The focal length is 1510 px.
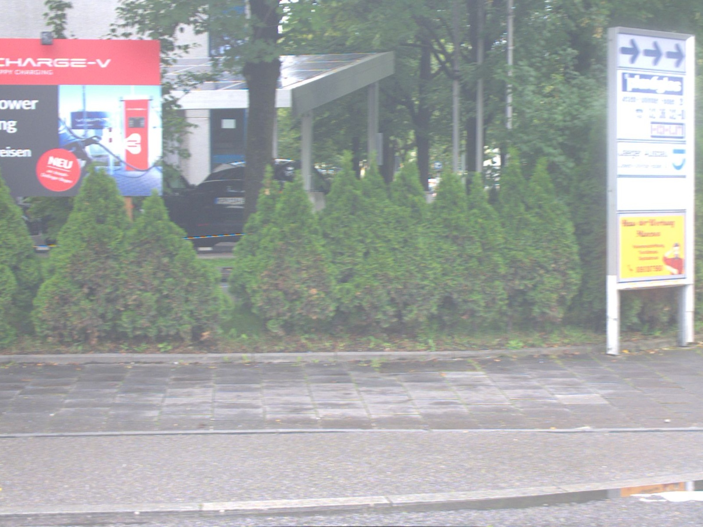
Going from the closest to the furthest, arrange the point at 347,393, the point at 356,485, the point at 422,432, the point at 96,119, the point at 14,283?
1. the point at 356,485
2. the point at 422,432
3. the point at 347,393
4. the point at 14,283
5. the point at 96,119

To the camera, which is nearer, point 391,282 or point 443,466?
point 443,466

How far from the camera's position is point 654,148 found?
43.4ft

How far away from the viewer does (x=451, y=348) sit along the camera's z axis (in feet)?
42.3

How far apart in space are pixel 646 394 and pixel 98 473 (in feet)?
14.8

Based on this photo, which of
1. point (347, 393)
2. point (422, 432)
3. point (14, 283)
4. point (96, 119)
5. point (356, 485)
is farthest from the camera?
point (96, 119)

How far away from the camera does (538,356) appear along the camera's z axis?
509 inches

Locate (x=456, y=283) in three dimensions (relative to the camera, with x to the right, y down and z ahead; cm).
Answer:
(89, 17, 1284)

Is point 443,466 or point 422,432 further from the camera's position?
point 422,432

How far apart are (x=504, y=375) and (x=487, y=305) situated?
45.3 inches

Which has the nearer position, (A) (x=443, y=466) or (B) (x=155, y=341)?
(A) (x=443, y=466)

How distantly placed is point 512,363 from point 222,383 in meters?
2.56

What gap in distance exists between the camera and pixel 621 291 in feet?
42.9

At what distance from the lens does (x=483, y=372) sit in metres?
12.1

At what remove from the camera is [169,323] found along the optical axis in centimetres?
1259

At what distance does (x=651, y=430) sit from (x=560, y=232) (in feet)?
11.3

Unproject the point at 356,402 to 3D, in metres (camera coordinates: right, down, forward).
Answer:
(0.04, 1.00, 10.93)

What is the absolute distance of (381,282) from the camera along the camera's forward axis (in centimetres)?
1271

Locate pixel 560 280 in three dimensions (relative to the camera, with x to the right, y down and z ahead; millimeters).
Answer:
(1823, 152, 13106)

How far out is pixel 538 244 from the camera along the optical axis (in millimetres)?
13028

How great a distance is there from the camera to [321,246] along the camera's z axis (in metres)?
12.6

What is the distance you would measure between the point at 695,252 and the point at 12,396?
6.23 meters

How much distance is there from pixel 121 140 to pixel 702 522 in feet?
24.8
